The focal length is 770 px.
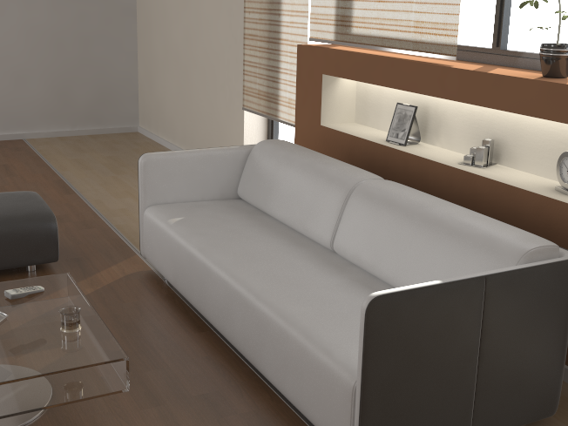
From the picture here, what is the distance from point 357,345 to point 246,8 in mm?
3694

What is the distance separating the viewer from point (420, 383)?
2.49 metres

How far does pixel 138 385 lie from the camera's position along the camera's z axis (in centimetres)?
309

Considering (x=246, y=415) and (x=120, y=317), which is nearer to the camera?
(x=246, y=415)

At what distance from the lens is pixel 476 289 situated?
2505 mm

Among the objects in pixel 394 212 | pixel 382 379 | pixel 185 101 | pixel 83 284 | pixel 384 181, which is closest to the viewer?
pixel 382 379

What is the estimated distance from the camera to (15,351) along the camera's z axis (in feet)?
8.81

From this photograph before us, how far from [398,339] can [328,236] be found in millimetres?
1233

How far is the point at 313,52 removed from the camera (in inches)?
187

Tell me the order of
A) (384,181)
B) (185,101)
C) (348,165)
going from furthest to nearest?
(185,101)
(348,165)
(384,181)

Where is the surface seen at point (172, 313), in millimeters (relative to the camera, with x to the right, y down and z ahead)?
(-546, 488, 3774)

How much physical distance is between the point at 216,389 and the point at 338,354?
2.35 feet

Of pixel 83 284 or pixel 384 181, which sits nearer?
pixel 384 181

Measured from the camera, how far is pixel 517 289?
2.59 meters

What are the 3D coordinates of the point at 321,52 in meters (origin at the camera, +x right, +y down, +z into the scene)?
(0.23, -0.98, 4.68)

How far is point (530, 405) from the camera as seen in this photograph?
2.77 meters

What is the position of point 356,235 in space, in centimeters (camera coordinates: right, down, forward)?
(32, 10, 340)

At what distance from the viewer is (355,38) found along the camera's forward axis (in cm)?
447

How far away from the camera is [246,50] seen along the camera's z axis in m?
5.77

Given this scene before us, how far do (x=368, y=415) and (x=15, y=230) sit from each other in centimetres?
242

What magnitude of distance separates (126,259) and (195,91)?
8.87 feet

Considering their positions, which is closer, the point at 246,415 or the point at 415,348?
the point at 415,348

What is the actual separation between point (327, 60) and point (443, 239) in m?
1.98
